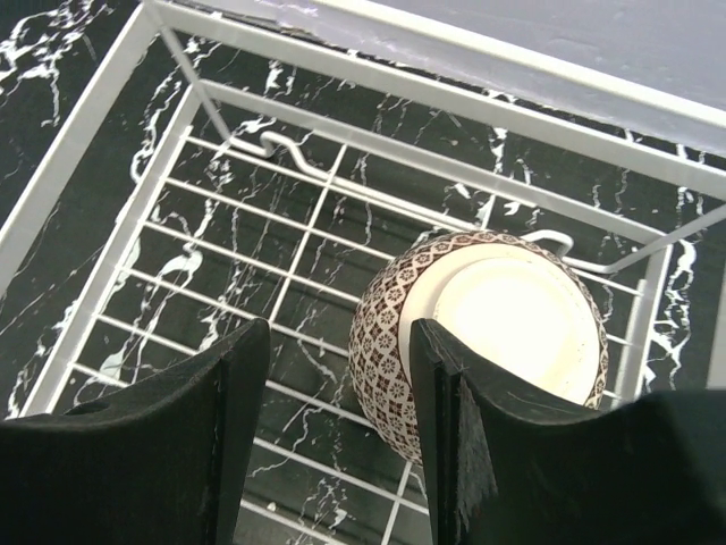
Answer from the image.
Give the distance from the end effector fingertips to the bowl at 488,330.
49 millimetres.
